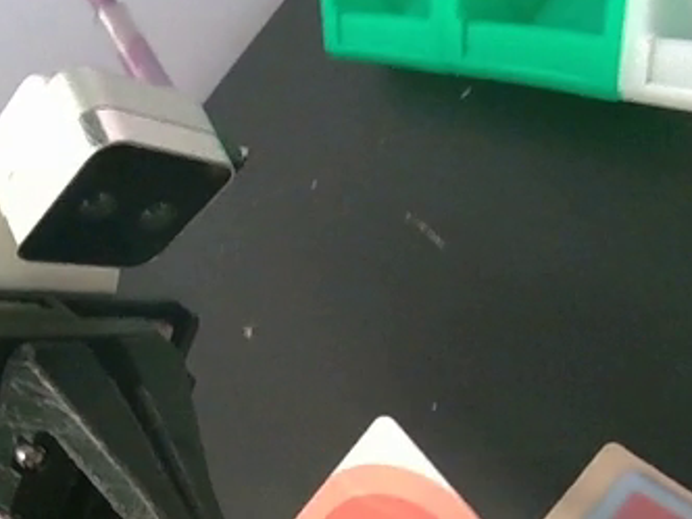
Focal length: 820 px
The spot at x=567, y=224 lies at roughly 41.7 cm from the camera.
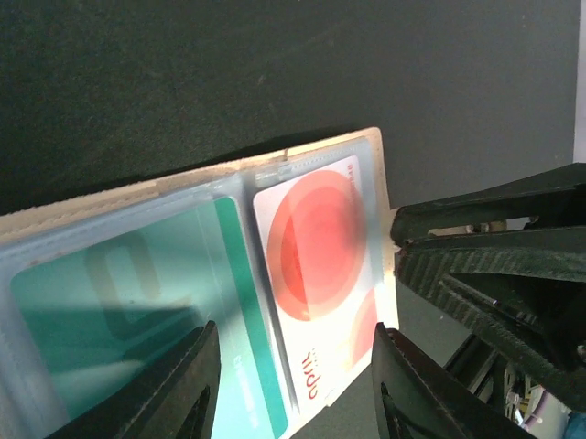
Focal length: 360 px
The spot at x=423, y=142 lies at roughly 19.2 cm from the camera.
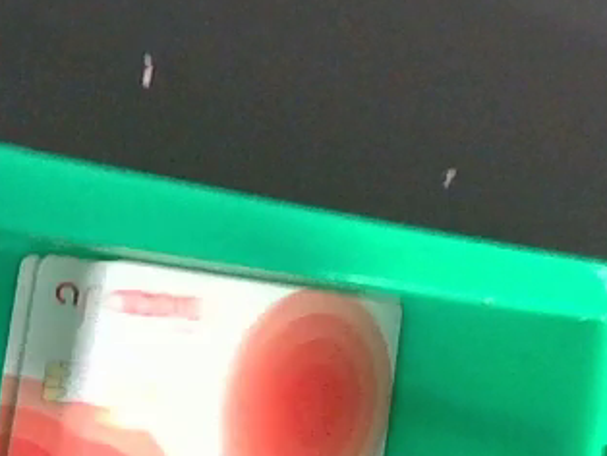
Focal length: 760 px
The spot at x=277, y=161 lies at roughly 19.2 cm from the camera.
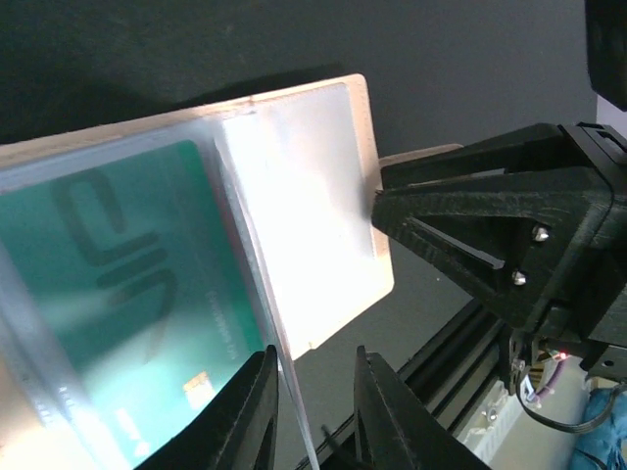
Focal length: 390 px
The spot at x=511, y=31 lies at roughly 28.3 cm from the camera.
